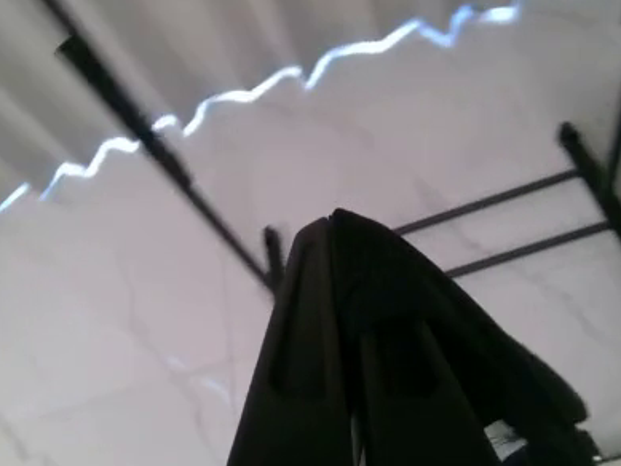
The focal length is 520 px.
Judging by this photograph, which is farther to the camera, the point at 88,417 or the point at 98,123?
the point at 98,123

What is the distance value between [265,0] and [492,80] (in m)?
0.61

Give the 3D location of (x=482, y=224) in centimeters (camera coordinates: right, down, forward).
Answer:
(37.8, -1.9, 115.6)

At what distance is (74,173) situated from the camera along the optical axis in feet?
5.21

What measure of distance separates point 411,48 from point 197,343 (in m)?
0.98

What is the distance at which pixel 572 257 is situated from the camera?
1061mm

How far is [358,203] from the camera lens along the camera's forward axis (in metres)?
1.27

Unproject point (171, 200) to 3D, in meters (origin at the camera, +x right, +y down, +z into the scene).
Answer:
(-0.387, -0.091, 1.446)

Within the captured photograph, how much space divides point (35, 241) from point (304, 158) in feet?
2.75

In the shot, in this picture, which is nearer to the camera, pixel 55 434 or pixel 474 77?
pixel 55 434

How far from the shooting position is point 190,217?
1394 mm

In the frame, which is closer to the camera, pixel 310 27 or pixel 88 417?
pixel 88 417

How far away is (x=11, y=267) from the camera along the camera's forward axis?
4.892 feet

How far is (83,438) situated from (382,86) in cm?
116.2

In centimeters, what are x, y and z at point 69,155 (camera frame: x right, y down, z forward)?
(-71.3, -23.0, 152.0)

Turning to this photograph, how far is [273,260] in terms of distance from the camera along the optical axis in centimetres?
122.7

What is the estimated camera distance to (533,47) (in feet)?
4.48

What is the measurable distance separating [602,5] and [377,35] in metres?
0.57

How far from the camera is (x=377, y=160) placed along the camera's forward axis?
1.33 metres

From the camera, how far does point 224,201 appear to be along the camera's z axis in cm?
139.7

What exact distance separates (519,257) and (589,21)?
0.70 m
